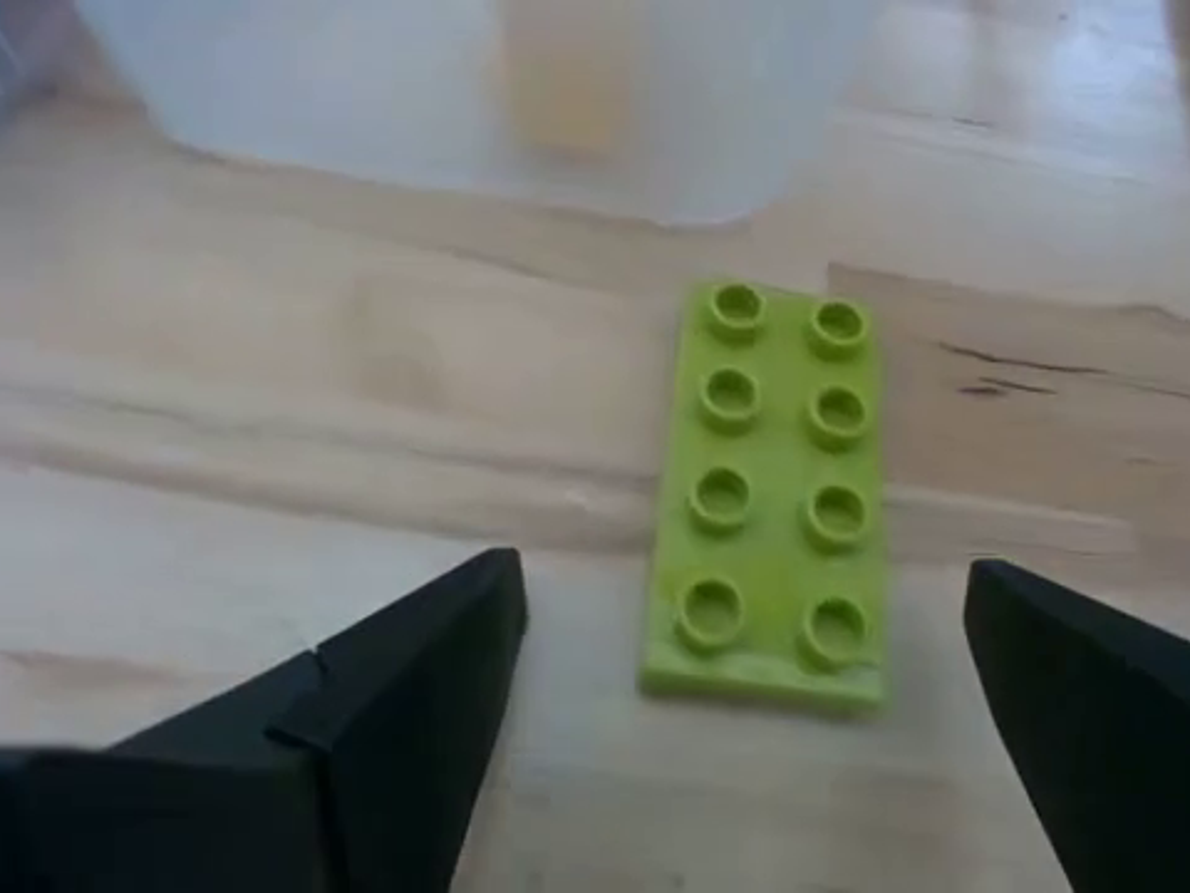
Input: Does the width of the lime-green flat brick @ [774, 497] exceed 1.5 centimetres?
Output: yep
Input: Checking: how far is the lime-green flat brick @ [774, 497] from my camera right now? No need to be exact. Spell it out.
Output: twelve centimetres
